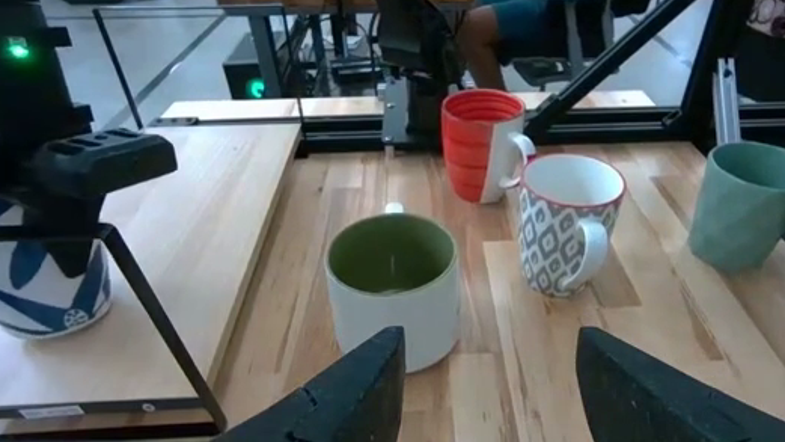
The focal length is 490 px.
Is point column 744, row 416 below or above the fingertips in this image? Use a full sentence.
In the image, point column 744, row 416 is below the fingertips.
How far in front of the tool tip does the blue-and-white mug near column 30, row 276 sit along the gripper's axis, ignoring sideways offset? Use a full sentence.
Looking down the gripper's axis, the fingertips are behind the blue-and-white mug near column 30, row 276 by 17.6 cm.
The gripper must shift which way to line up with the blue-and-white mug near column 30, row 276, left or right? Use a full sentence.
Compared with the jaws, the blue-and-white mug near column 30, row 276 is off to the left.
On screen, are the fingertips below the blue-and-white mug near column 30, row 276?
Yes.
